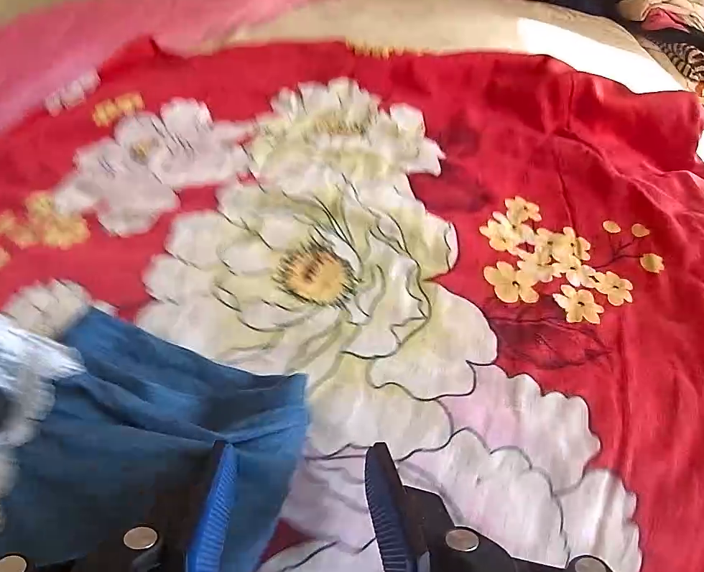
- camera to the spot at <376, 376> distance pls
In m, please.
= 0.171
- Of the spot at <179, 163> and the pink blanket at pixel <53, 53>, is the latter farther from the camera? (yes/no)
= Yes
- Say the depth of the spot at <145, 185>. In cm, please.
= 27.2
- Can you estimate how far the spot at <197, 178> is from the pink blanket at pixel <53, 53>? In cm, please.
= 46.9
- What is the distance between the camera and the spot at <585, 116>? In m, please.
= 0.337
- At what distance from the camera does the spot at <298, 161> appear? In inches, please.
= 11.2
